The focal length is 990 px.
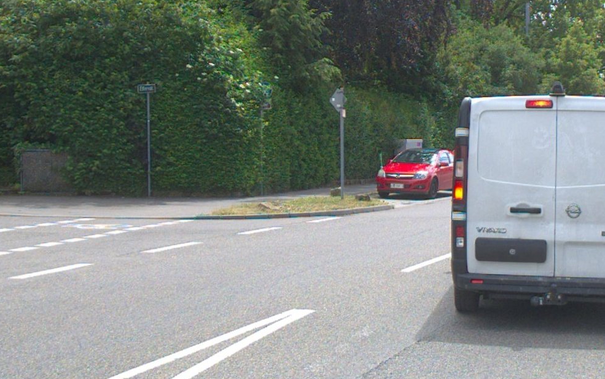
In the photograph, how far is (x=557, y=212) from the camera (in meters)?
8.18

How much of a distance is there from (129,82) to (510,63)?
85.1 ft

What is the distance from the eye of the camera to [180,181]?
26711mm

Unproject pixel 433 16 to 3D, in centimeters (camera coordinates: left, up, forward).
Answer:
(-533, 669, 3985)

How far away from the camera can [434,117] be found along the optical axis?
4031cm

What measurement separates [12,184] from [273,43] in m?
9.83

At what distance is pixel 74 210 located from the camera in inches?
916

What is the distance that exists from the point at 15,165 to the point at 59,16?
13.0 ft

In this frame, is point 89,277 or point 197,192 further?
point 197,192

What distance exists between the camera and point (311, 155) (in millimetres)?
30851

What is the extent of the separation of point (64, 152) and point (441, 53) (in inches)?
938

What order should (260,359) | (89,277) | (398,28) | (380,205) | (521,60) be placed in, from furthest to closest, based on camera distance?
(521,60), (398,28), (380,205), (89,277), (260,359)

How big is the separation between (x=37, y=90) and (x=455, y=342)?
19.7 metres

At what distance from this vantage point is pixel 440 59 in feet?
142

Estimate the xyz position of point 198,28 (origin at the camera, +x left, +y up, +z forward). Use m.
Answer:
(2.74, 4.04, 26.47)

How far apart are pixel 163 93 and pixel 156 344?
19170mm

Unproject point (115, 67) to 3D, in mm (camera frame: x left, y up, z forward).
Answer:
(4784, 2993, 26136)

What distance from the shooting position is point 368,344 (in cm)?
769

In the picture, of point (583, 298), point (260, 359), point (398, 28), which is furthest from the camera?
point (398, 28)

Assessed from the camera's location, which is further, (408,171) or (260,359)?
(408,171)

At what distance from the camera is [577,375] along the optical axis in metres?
6.73

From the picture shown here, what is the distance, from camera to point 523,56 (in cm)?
4742

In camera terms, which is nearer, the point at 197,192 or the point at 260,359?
the point at 260,359
